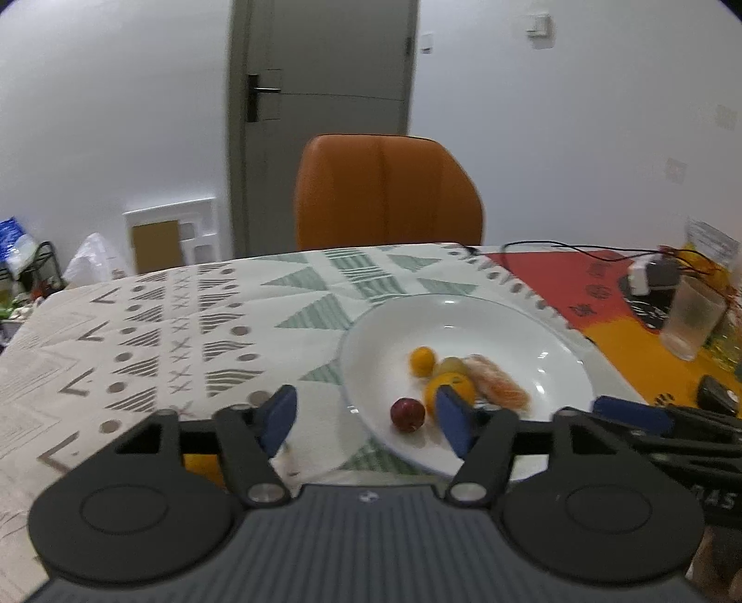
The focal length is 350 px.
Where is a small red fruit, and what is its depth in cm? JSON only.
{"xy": [407, 414], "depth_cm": 22.1}
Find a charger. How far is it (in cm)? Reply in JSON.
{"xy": [649, 274], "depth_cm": 45.3}
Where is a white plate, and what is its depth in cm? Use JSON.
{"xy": [469, 320], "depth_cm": 32.0}
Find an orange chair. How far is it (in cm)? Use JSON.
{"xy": [387, 195], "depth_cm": 77.1}
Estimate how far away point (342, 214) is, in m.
0.69
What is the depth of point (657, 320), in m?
0.42
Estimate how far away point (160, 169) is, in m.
1.26
